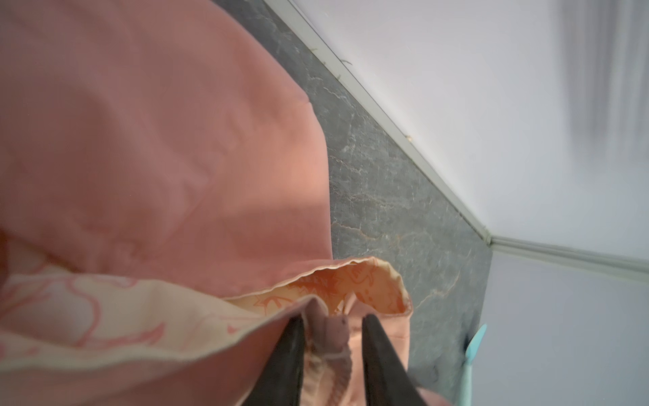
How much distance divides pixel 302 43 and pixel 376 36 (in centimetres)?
7.2

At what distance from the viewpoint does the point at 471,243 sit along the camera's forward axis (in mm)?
514

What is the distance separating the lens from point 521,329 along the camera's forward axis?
58.5cm

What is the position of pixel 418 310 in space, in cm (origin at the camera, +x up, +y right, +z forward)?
(-16.8, 14.8, 37.4)

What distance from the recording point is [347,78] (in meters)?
0.243

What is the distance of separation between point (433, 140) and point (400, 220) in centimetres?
12.1

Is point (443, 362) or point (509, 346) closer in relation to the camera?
point (443, 362)

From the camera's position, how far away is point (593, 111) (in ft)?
0.729

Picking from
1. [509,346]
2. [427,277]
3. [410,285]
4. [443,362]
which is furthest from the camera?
[509,346]

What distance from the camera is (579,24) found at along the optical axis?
164mm

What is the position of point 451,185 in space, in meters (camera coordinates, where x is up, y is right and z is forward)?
(0.027, 0.238, 0.441)

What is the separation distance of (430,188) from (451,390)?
43.2 centimetres

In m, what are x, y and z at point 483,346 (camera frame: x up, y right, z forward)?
(-0.374, 0.424, 0.623)

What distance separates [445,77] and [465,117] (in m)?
0.067

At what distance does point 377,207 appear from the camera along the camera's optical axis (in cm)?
28.8

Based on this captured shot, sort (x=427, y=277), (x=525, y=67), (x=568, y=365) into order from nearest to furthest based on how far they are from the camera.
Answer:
(x=525, y=67)
(x=427, y=277)
(x=568, y=365)

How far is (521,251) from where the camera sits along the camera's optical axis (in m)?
0.624

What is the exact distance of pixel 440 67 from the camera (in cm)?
22.6

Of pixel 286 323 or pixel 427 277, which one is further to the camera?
pixel 427 277

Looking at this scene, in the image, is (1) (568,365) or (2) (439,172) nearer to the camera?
(2) (439,172)

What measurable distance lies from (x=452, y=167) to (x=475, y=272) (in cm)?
29.7

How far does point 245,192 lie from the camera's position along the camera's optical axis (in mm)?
151

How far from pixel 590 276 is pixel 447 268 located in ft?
1.321
